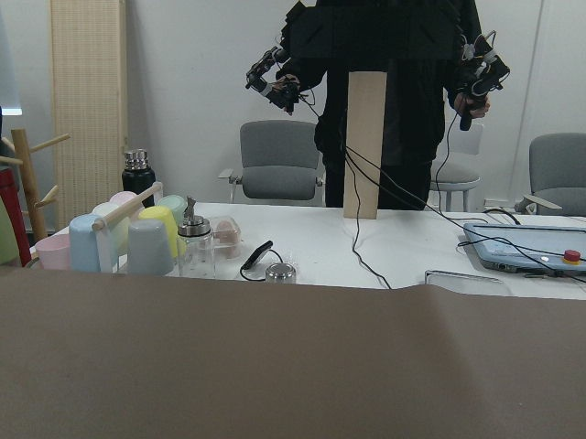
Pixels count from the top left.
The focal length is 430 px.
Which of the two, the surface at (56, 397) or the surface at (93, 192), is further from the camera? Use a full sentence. Out of the surface at (56, 397) and the surface at (93, 192), the one further from the camera is the surface at (93, 192).
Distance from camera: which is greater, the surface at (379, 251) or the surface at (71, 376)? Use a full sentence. Checking the surface at (379, 251) against the surface at (71, 376), the farther from the camera turns out to be the surface at (379, 251).
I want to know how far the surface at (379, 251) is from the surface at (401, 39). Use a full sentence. From the surface at (379, 251) to the surface at (401, 39) it is 51.8 cm.
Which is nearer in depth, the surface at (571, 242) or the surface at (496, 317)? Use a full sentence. When the surface at (571, 242) and the surface at (496, 317) are compared by distance to the camera, the closer is the surface at (496, 317).
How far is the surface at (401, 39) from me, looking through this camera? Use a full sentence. The surface at (401, 39) appears at a camera distance of 103.6 cm.
